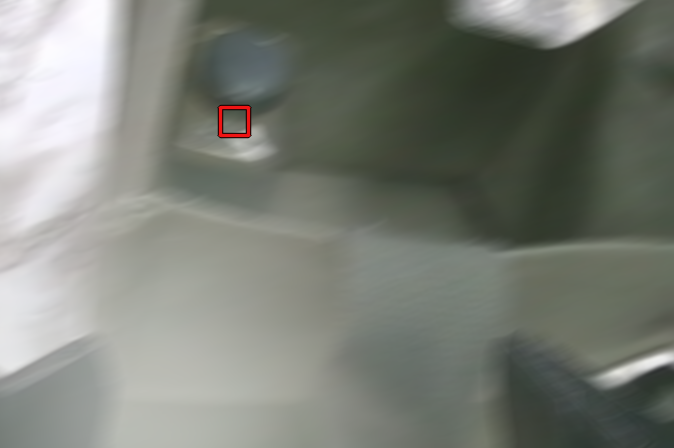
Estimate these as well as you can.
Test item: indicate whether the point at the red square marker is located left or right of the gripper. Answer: Left, I think.
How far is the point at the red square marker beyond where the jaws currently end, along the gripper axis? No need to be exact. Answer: 170 mm.
